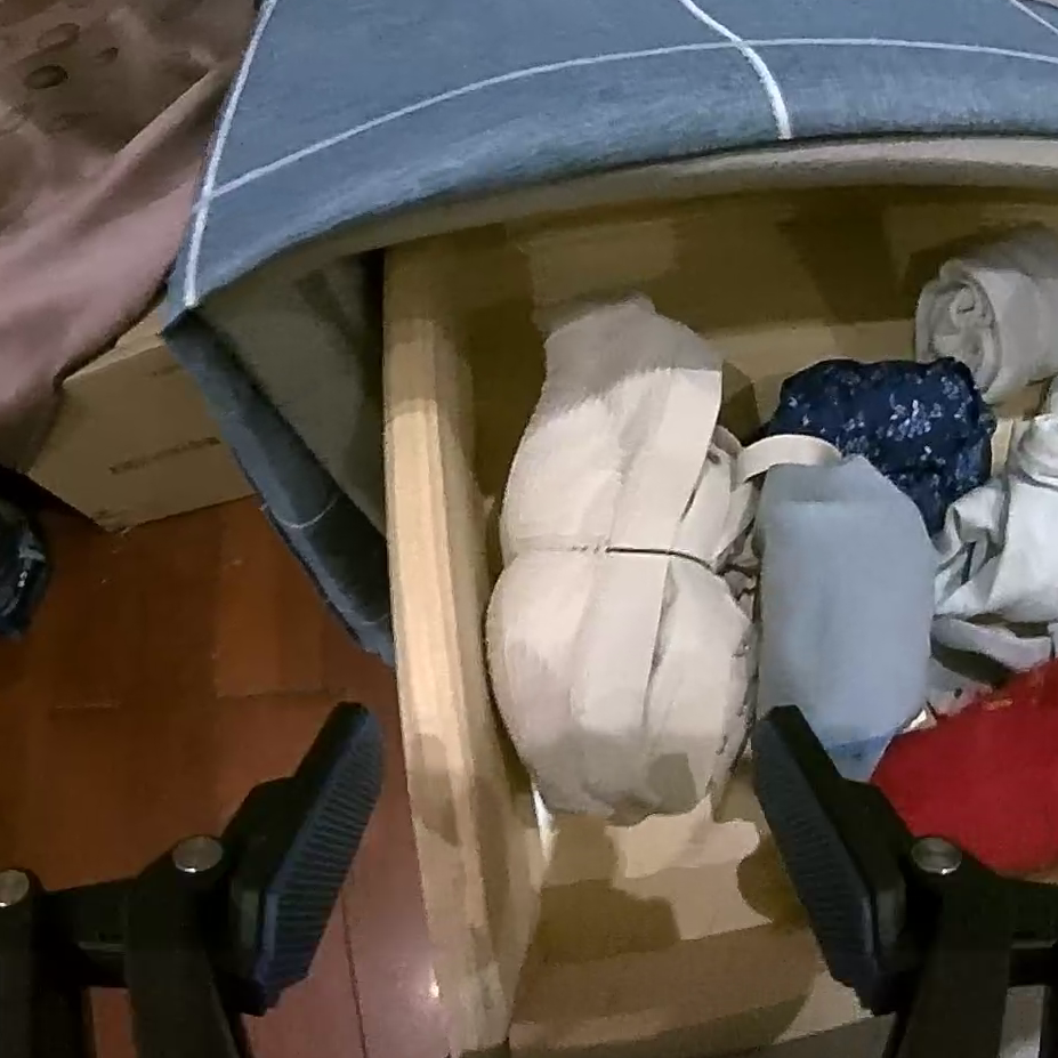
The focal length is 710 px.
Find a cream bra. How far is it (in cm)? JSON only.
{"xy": [619, 571], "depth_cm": 16.8}
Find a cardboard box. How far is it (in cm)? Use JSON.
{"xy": [145, 445], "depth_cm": 50.9}
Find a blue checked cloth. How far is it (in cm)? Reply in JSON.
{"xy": [579, 80], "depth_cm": 14.2}
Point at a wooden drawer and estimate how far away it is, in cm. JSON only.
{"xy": [425, 468], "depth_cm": 18.8}
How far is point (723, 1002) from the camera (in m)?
0.137
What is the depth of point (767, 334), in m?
0.275
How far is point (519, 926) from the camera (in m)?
0.182
